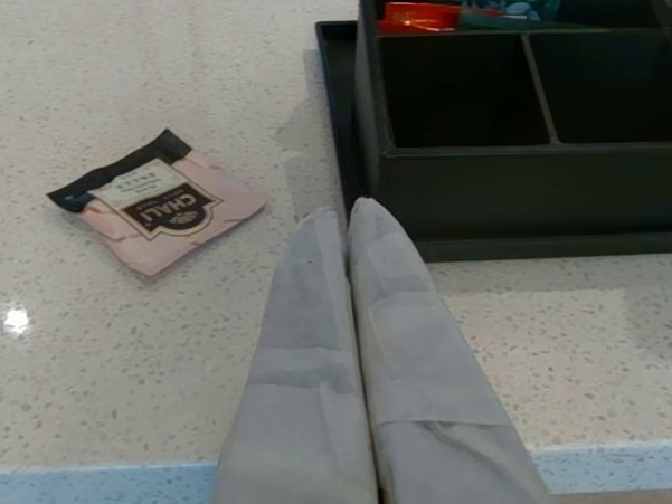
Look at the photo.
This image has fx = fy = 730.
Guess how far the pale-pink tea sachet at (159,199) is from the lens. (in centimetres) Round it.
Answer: 38cm.
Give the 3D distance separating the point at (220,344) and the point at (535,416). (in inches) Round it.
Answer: 5in.
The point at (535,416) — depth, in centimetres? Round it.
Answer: 30cm.
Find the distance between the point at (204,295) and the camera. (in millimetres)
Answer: 347mm.
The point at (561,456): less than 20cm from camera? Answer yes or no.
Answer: No.
